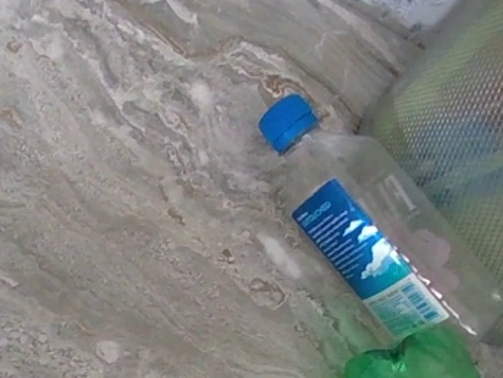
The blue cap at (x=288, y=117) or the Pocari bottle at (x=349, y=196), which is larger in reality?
the Pocari bottle
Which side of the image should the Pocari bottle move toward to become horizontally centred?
left
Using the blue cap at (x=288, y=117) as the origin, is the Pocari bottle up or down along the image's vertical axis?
down
